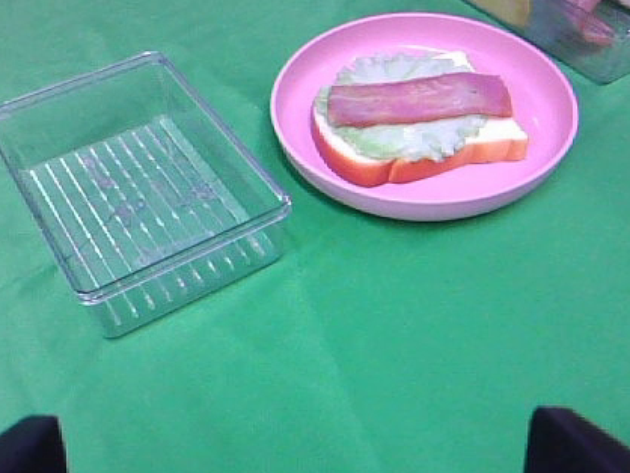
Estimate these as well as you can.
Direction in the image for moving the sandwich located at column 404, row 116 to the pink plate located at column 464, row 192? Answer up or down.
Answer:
down
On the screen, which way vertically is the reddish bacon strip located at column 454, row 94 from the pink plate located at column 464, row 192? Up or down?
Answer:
up
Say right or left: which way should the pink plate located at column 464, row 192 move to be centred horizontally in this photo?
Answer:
left
